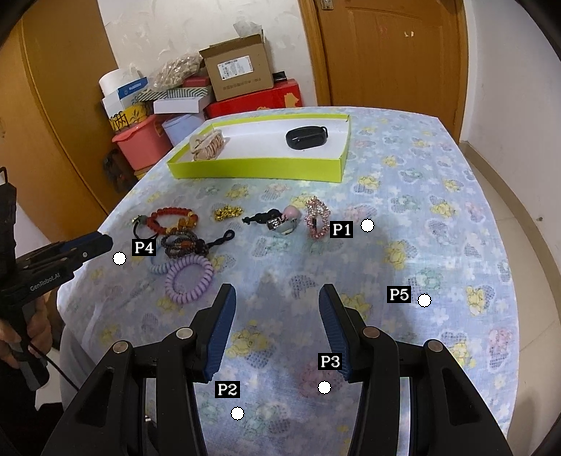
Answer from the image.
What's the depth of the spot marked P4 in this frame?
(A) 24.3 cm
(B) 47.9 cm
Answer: (A)
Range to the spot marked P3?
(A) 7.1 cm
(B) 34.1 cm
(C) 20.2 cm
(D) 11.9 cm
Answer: (D)
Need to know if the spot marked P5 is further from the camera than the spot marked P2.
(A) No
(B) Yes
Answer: (B)
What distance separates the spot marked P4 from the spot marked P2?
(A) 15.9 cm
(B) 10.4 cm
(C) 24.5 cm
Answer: (C)
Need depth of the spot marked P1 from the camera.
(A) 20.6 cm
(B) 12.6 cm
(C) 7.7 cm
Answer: (A)
